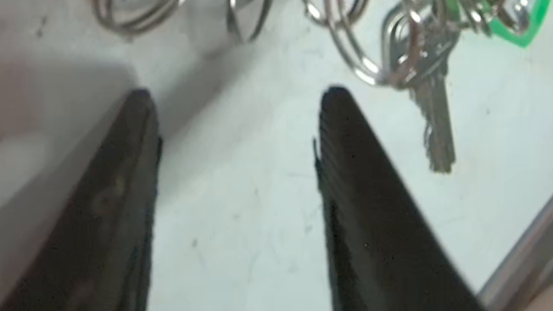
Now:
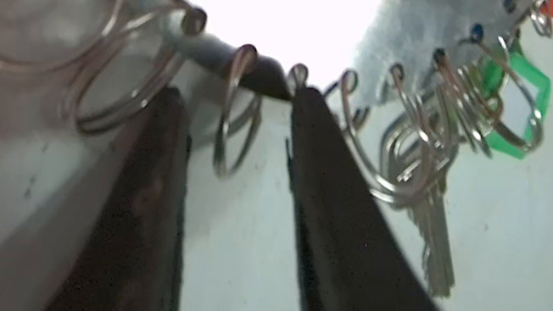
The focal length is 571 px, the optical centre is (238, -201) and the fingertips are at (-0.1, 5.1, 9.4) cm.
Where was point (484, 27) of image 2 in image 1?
out of view
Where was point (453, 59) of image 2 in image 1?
out of view
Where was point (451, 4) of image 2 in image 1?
out of view
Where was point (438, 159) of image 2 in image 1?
[440, 43]
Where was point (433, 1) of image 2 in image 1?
out of view
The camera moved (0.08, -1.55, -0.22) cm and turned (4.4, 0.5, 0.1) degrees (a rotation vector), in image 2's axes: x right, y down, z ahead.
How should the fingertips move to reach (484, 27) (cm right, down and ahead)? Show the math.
Match in image 1: out of view, so can't triangulate
Depth: about 12.9 cm
Right of the camera: about 5.6 cm
Down from the camera: about 4.8 cm
Offset = (right, down, depth) - fingertips = (5.6, 4.8, 12.9) - (-0.1, 5.1, 9.4) = (5.7, -0.3, 3.5) cm
Would closing now pinch that exact spot? no
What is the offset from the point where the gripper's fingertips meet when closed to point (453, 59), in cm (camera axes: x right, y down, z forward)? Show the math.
Match in image 1: out of view, so can't triangulate
Depth: about 12.5 cm
Right of the camera: about 4.7 cm
Down from the camera: about 5.3 cm
Offset = (right, down, depth) - fingertips = (4.7, 5.3, 12.5) - (-0.1, 5.1, 9.4) = (4.8, 0.2, 3.1) cm
Would closing now pinch that exact spot? no
